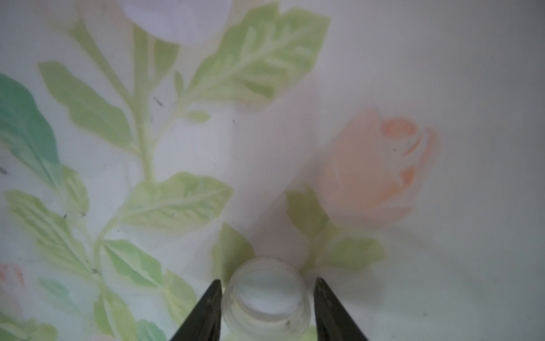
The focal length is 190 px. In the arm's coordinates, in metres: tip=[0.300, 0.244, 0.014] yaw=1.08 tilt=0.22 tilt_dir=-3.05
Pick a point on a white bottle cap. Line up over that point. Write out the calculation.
White bottle cap: at (266, 296)
Spot straight below the gripper: (268, 286)
Gap right in the picture: about -0.002 m
Gap up in the picture: about -0.005 m
Picture right, in the arm's axes = (cos(yaw), sin(yaw)) = (cos(1.08), sin(1.08)) = (0.471, 0.882)
Picture up, in the arm's axes = (-sin(yaw), cos(yaw)) = (-0.882, 0.471)
Move = gap right * picture right + gap up * picture up = -0.002 * (0.471, 0.882) + (-0.005) * (-0.882, 0.471) = (0.003, -0.004) m
Target = tip + move = (0.300, 0.244) + (0.003, -0.004) = (0.303, 0.240) m
Distance to move = sqrt(0.003^2 + (-0.004)^2) = 0.005 m
Lined up already (within 0.02 m)? 0.005 < 0.02, so yes
